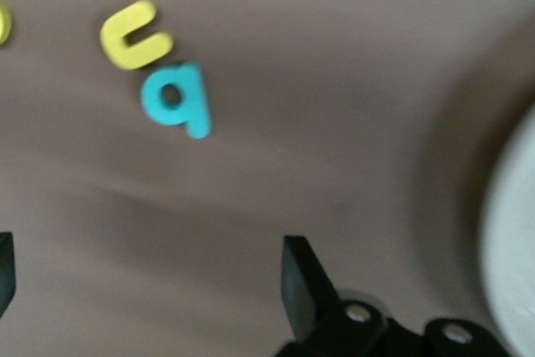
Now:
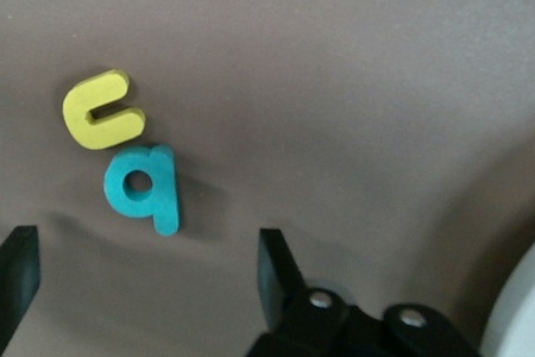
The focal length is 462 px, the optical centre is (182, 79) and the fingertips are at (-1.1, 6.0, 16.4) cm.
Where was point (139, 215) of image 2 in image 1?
[174, 122]
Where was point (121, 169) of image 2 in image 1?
[156, 84]
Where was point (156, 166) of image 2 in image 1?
[186, 79]
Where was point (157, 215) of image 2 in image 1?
[190, 122]
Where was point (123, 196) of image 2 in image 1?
[159, 107]
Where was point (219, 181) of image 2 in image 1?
[242, 88]
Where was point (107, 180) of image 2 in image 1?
[144, 95]
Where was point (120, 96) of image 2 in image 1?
[149, 21]
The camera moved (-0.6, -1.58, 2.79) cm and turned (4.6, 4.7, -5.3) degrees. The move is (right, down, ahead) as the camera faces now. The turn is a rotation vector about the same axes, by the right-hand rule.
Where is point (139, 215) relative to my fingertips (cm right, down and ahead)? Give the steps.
Match in image 1: (174, 122)
Lens distortion: small
Without the rotation = (174, 122) rotated by (-4.6, -4.7, 5.3) degrees = (130, 157)
Parallax in y = 157 − 215 = -58 px
Pixels from centre = 157 − 79 = 78 px
Depth = (focal length × move down − pixels from centre × move ahead) ÷ parallax = (462 × (-1.58) − 78 × 2.79) ÷ (-58) = (-729.96 − 217.62) ÷ (-58) = -947.58 ÷ (-58) = 16.3 cm
Right of the camera = (x − centre x) × depth ÷ focal length = (139 − 182) × 16.3 ÷ 462 = -1.5 cm
Down from the camera = (y − centre y) × depth ÷ focal length = (215 − 79) × 16.3 ÷ 462 = 4.8 cm
Offset = (right, down, depth) − fingertips = (-1.5, 4.8, 16.3) − (-1.1, 6.0, 16.4) = (-0.4, -1.2, -0.1) cm
Is that point where the fingertips would close? maybe
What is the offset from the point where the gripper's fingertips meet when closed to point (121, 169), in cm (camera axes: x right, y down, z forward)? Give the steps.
Match in image 1: (156, 84)
Lens distortion: small
Without the rotation = (156, 84) rotated by (-4.6, -4.7, 5.3) degrees = (115, 117)
Parallax in y = 117 − 169 = -52 px
Pixels from centre = 117 − 79 = 38 px
Depth = (focal length × move down − pixels from centre × move ahead) ÷ parallax = (462 × (-1.58) − 38 × 2.79) ÷ (-52) = (-729.96 − 106.02) ÷ (-52) = -835.98 ÷ (-52) = 16.1 cm
Right of the camera = (x − centre x) × depth ÷ focal length = (121 − 182) × 16.1 ÷ 462 = -2.1 cm
Down from the camera = (y − centre y) × depth ÷ focal length = (169 − 79) × 16.1 ÷ 462 = 3.1 cm
Offset = (right, down, depth) − fingertips = (-2.1, 3.1, 16.1) − (-1.1, 6.0, 16.4) = (-1.0, -2.9, -0.3) cm
Is that point where the fingertips would close? no
